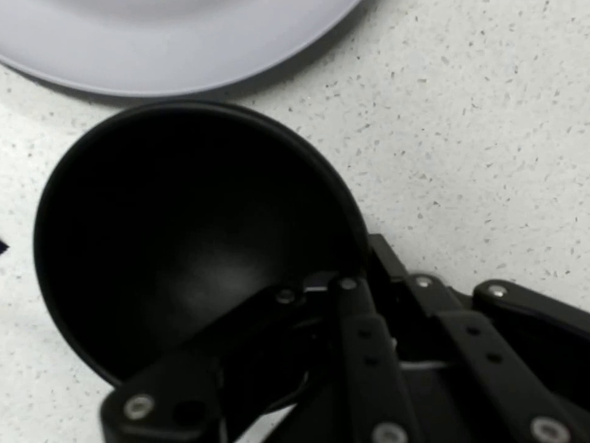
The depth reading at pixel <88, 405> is 10.3 in.
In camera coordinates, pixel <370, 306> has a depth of 4.7 in.
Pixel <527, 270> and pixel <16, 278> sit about 11.0 in from each other.
